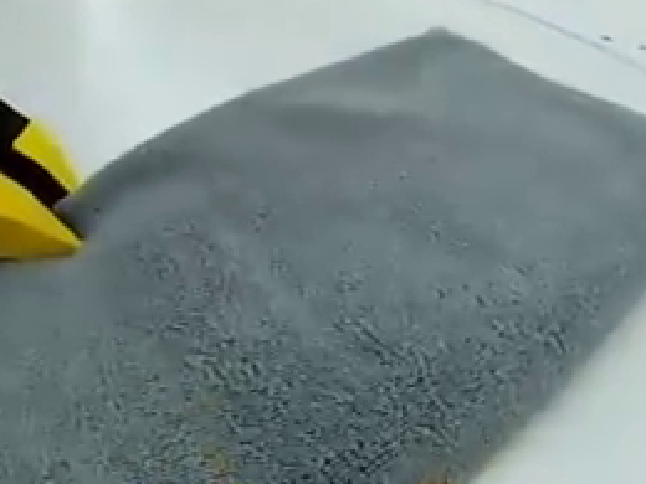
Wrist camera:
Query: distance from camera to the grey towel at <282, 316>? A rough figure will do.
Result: About 154 mm
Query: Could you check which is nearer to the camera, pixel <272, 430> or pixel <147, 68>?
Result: Pixel <272, 430>
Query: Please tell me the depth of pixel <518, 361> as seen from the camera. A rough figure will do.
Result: About 140 mm
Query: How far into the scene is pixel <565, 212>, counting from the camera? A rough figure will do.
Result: About 180 mm
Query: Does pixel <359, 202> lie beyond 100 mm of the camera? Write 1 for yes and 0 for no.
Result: 1
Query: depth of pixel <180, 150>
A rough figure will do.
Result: About 218 mm
